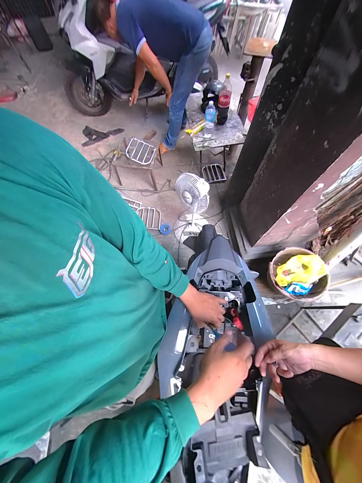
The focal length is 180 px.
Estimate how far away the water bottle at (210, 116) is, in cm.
138.7
